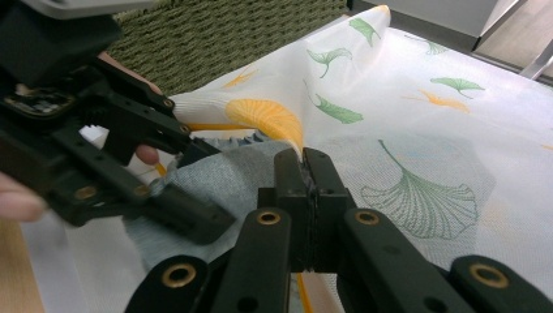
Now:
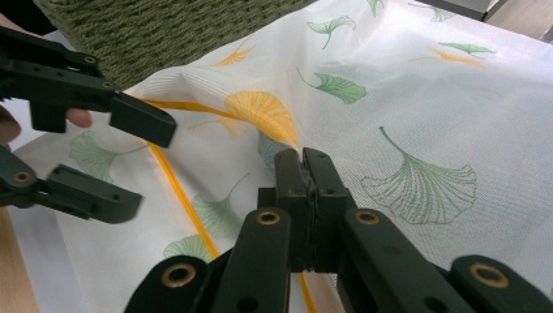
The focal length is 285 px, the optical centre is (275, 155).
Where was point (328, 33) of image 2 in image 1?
[325, 63]
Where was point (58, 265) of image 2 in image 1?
[67, 282]
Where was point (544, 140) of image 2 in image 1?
[532, 168]
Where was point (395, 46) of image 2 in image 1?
[393, 75]
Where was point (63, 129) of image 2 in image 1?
moved
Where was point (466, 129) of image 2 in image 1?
[460, 156]
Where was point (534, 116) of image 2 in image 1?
[522, 145]
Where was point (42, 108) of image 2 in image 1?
moved
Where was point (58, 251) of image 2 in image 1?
[67, 268]
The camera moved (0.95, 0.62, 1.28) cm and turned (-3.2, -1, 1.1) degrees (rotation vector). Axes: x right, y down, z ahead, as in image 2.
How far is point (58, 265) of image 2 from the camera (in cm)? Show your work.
Same point in image 1: (67, 282)
Lens distortion: small
Without the rotation = (67, 282) rotated by (3.2, 1, -1.1) degrees = (81, 266)
Shift in x = 81 - 58 = 23 px
Pixels from centre = 81 - 275 = -194 px
Depth = (focal length × move right - pixels from centre × move ahead) / shift = (285 × 0.95 - (-194) × 1.28) / 23 = (270.75 - (-248.32)) / 23 = 519.07 / 23 = 22.6 cm
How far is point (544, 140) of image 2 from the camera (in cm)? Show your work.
Same point in image 1: (532, 168)
Lens distortion: small
Without the rotation = (532, 168) rotated by (3.2, 1, -1.1) degrees = (541, 147)
Shift in y = 147 - 140 = 7 px, too small to triangulate
Depth ≈ 25.4 cm
